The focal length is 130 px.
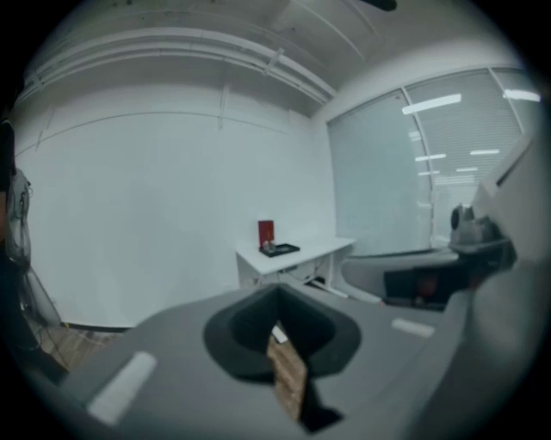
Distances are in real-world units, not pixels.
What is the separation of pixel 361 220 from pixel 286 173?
1.041 metres

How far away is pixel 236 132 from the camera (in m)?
1.195

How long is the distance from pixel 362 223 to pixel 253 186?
1271 mm

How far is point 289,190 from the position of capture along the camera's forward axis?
1560mm

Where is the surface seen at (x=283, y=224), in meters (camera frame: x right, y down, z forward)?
(0.089, 0.054, 1.518)

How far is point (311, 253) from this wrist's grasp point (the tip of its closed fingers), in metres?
0.981

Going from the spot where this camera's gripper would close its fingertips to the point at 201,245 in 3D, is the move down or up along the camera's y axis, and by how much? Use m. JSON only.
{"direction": "down", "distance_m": 0.173}

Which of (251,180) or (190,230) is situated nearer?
(190,230)

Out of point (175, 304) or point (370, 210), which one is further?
point (370, 210)

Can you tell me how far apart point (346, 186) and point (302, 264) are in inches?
44.68

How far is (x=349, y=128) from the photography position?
128.4cm

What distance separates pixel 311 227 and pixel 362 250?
28.07 inches

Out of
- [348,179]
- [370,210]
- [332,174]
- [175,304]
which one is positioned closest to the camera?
[175,304]

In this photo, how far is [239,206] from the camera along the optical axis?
49.03 inches

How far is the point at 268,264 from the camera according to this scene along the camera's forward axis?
0.835 metres

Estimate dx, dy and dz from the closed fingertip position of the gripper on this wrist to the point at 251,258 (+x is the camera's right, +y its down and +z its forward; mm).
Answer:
(-193, 239, 852)

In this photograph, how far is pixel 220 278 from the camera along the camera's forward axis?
1146 mm

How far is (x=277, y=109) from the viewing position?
1458 millimetres

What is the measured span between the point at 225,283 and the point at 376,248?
1607 mm

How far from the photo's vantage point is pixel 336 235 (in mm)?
1603

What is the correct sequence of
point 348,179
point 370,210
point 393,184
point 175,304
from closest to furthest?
point 175,304 → point 393,184 → point 370,210 → point 348,179

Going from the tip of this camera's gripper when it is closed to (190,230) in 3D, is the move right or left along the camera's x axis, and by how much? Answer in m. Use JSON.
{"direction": "left", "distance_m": 0.753}

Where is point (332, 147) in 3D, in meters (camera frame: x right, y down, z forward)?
(0.761, -0.983, 1.533)

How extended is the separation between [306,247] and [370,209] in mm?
817

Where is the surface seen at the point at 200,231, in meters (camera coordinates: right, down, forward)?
(-0.675, 0.102, 1.058)

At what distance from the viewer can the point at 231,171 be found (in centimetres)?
119.1
